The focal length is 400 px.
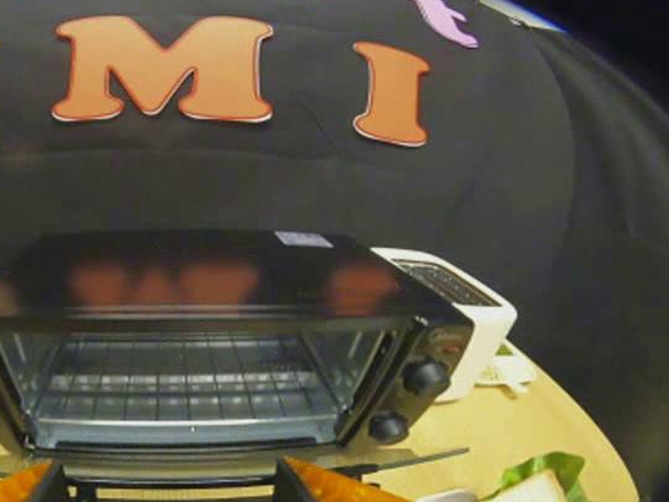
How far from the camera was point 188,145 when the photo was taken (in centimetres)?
59.3

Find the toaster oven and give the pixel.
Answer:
(190, 347)

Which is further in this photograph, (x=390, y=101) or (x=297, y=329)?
(x=390, y=101)

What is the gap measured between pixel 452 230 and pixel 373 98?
33.3 centimetres

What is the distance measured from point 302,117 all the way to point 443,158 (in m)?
0.298

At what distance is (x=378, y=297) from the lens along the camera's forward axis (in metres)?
0.302

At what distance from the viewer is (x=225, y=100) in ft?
1.929

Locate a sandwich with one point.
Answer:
(534, 501)

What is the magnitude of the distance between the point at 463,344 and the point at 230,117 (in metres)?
0.507

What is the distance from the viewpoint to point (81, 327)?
196 millimetres

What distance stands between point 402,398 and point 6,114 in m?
0.703

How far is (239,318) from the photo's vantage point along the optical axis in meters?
0.234

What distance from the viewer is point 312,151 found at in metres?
0.671

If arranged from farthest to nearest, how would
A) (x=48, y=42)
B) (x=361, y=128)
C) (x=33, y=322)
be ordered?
1. (x=361, y=128)
2. (x=48, y=42)
3. (x=33, y=322)

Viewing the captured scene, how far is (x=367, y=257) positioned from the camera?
1.306 feet

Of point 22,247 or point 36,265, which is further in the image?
point 22,247

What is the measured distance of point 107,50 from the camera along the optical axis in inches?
19.32

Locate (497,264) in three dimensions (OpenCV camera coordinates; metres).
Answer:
(0.400, 0.013, 0.912)

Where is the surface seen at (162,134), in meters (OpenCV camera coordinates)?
(-0.247, -0.221, 0.573)
